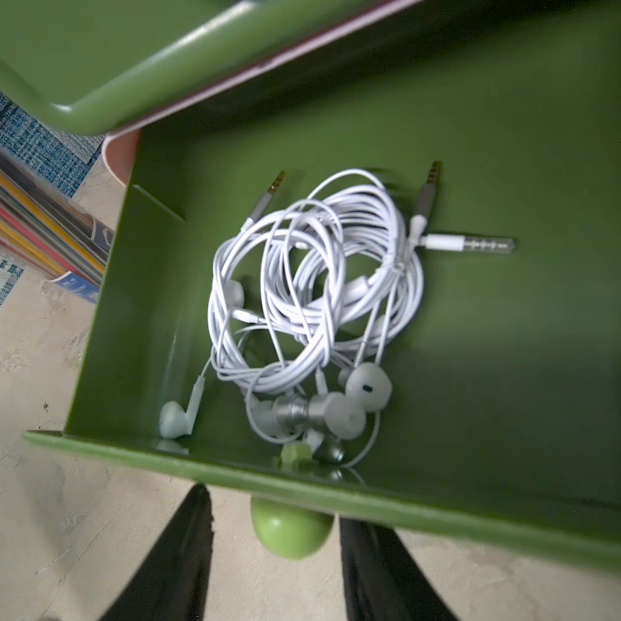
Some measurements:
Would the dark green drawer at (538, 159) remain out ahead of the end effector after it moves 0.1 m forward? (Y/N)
N
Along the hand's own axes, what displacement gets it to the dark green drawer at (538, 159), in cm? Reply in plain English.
In the end effector's own frame, reaching the dark green drawer at (538, 159) takes a move of 8.6 cm right, 7.7 cm up and 6.3 cm forward.
